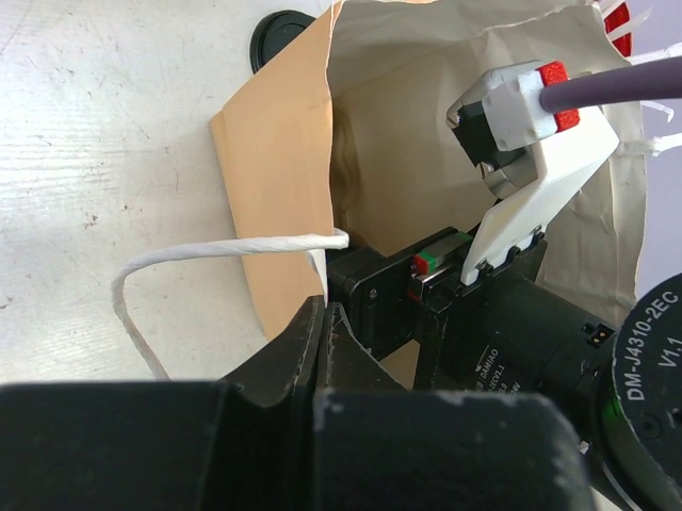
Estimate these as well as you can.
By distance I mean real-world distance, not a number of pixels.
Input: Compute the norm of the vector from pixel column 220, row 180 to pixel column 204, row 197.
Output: about 2.1 centimeters
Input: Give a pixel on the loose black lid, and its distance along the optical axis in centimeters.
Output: column 279, row 23, 37.0 centimeters
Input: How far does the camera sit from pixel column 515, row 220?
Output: about 14.4 centimeters
